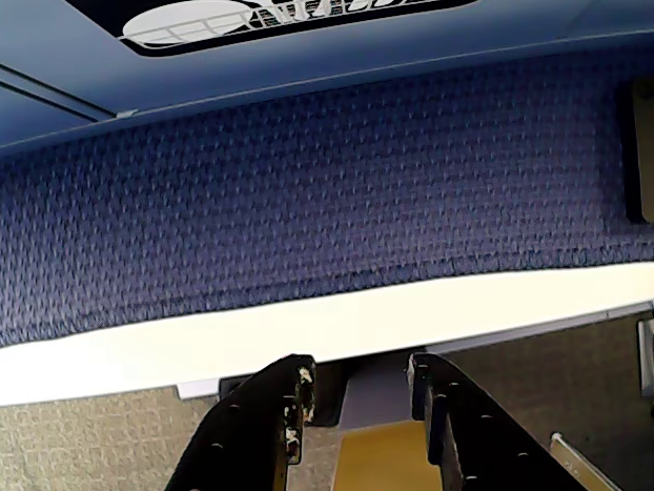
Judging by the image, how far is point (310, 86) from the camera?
0.923 feet

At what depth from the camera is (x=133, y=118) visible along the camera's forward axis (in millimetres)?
288

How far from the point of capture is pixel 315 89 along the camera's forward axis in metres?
0.28

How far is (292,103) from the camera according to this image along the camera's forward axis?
28.5 cm

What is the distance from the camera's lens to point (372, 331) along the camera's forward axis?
1.005 ft
